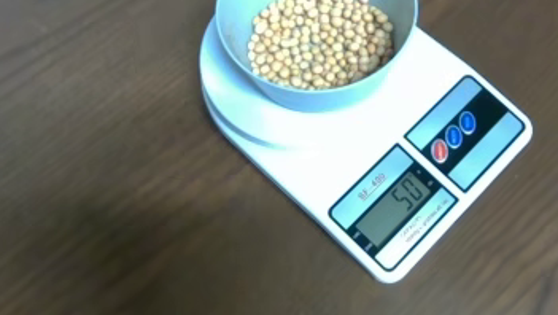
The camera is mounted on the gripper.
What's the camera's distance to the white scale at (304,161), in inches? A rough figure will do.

Its depth is about 13 inches.

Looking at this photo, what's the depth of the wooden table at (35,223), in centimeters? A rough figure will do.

37 centimeters or so.

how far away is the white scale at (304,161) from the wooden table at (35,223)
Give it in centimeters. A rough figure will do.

I get 19 centimeters.

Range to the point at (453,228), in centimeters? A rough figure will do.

Its depth is about 33 centimeters.

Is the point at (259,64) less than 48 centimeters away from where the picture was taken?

yes

